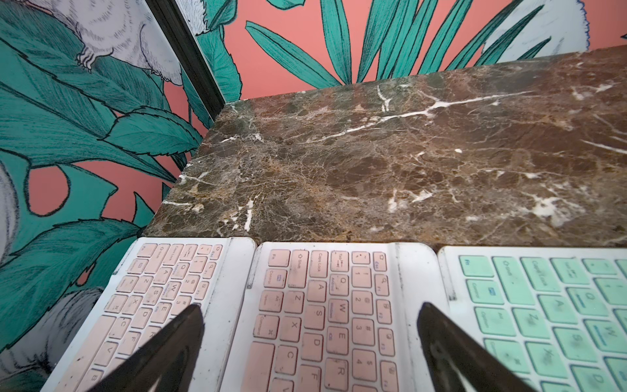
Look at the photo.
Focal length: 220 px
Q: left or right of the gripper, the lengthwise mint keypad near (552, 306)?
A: My answer: right.
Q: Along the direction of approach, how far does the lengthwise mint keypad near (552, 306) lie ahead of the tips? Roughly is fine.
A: 0.03 metres ahead.
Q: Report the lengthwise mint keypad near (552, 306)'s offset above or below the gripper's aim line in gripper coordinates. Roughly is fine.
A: It's 0.03 metres down in the gripper's frame.
